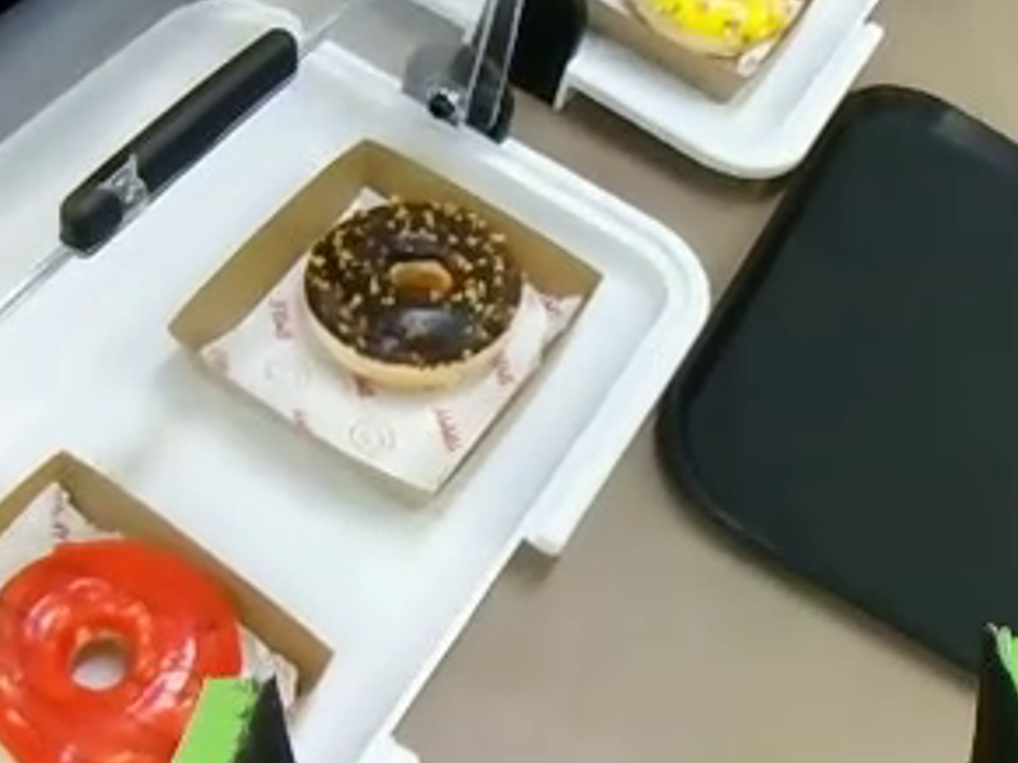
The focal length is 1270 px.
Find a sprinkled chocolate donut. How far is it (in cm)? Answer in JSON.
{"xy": [411, 285], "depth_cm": 53.1}
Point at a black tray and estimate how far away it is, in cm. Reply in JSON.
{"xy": [939, 400], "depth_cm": 60.6}
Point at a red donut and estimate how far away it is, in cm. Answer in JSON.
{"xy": [124, 600], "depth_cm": 41.1}
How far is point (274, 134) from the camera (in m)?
0.594
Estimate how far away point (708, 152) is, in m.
0.637
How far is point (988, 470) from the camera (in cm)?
58.8
